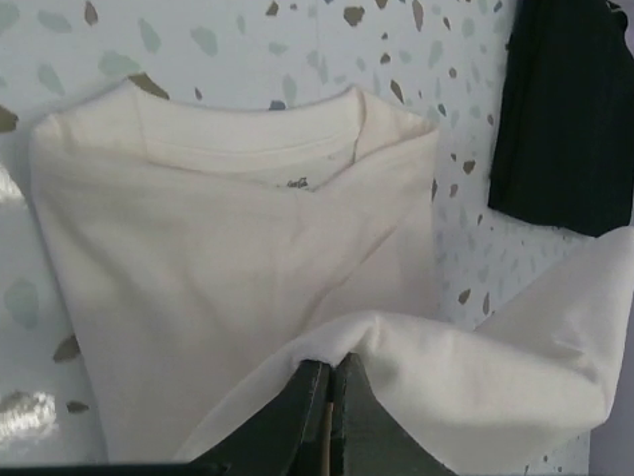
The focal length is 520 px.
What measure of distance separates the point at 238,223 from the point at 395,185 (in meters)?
0.126

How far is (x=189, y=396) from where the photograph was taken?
0.246 metres

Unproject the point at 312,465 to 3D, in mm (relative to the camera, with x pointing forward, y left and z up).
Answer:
(75, 1, -34)

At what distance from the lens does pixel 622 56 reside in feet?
1.693

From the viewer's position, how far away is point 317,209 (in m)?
0.301

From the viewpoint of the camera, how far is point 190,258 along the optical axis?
0.247 m

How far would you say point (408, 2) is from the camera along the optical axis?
0.355m

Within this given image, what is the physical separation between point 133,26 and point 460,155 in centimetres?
26.1

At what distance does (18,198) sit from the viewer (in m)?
0.204

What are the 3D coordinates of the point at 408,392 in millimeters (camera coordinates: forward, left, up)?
(147, -27, -45)

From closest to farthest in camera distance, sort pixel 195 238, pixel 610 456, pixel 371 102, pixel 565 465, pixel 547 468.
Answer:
pixel 195 238 → pixel 371 102 → pixel 547 468 → pixel 565 465 → pixel 610 456

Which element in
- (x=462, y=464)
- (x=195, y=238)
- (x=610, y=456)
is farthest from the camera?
(x=610, y=456)

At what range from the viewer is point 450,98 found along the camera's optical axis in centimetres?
39.5

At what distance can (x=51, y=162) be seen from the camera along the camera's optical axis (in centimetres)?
20.5

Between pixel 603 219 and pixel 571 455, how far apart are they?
0.324 meters

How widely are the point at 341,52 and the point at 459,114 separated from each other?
133mm

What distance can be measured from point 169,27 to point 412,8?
7.29 inches

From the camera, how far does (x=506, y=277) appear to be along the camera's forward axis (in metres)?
0.475

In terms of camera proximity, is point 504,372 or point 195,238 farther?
point 195,238

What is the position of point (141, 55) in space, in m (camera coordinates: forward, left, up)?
(0.233, 0.074, 0.077)

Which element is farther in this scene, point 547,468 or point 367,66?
point 547,468

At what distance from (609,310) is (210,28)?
21.9cm
